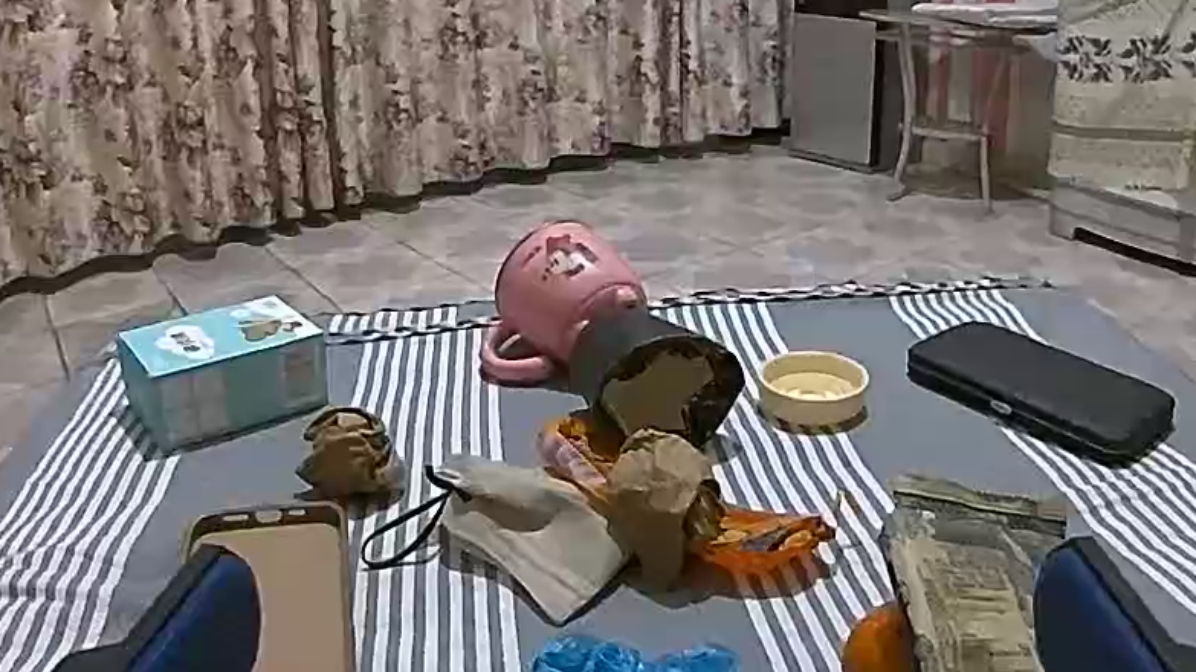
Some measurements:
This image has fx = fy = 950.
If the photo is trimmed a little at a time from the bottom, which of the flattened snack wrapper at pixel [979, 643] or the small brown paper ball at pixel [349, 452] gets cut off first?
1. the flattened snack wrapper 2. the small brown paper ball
1
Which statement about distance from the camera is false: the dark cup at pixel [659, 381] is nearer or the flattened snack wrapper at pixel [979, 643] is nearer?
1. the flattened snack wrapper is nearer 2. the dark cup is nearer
2
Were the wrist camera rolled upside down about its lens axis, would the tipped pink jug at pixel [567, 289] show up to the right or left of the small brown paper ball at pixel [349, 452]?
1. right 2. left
2
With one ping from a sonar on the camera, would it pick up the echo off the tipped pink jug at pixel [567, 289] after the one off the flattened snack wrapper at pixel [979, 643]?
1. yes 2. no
1
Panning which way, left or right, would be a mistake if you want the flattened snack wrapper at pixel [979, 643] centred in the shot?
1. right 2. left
2
